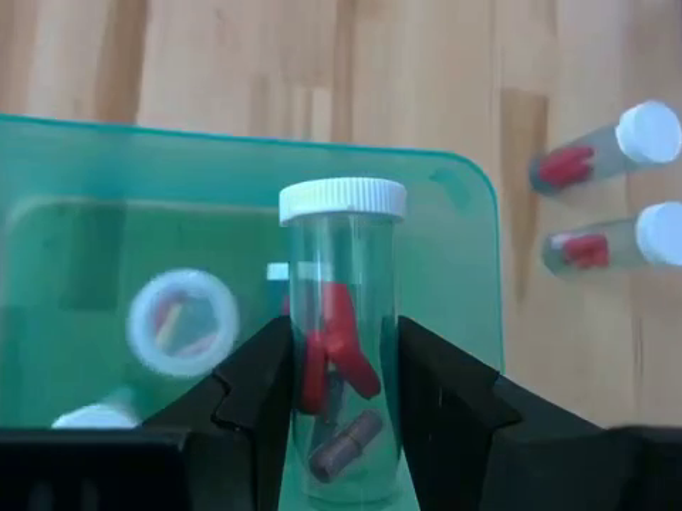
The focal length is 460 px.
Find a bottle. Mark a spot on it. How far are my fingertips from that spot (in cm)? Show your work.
Where the fingertips would meet: at (347, 339), depth: about 11.0 cm
Bottle: at (340, 213), depth: about 8.7 cm
Forward = object depth - fingertip depth = 8.7 - 11.0 = -2.3 cm
Right of the fingertips: about -0.3 cm
Down from the fingertips: about -2.8 cm
Total distance = sqrt(forward^2 + right^2 + down^2) = sqrt((-2.3)^2 + (-0.3)^2 + (-2.8)^2) = 3.6 cm
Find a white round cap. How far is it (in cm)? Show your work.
Location: (650, 129)
Edges: (649, 101), (649, 163)
Apparent size = 163 - 101 = 62 px
Actual size: about 2.7 cm
Distance = focal length * actual size / apparent size = 460 * 2.7 / 62 = 20.0 cm
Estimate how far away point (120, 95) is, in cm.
20.5
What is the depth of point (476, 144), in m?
0.247
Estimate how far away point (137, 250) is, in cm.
19.9
